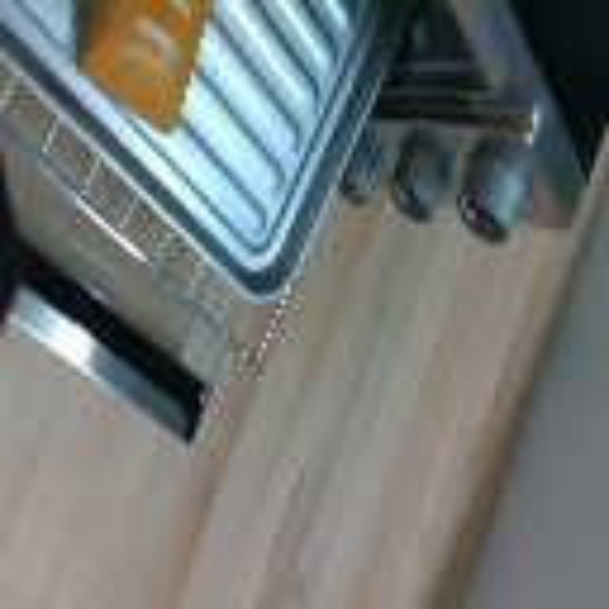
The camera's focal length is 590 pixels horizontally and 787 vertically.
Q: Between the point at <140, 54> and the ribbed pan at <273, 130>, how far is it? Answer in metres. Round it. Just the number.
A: 0.09
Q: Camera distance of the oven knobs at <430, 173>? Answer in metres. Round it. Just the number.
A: 0.37
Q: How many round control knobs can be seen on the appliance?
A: Three knobs
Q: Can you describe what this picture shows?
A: A silver ribbed tray with an orange object on it rests on a wire rack beside an appliance with grey knobs, above a light wooden surface, with a black and silver bar at the left.
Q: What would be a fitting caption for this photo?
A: A ribbed metal tray holding an orange item sits by a small oven on a wooden surface.
